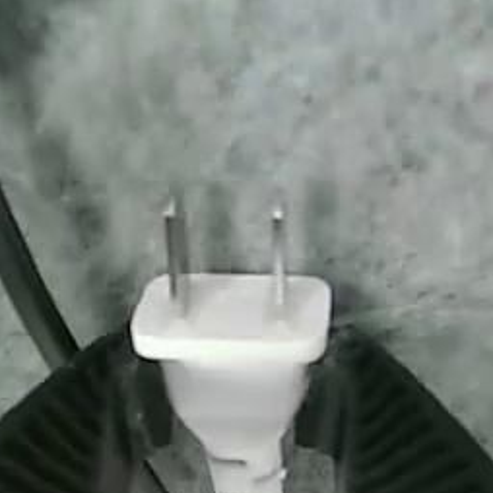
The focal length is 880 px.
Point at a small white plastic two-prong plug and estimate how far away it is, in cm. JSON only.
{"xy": [237, 338], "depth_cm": 10.2}
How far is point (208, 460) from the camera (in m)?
0.117
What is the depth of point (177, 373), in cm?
10.7
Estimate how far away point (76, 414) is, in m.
0.103
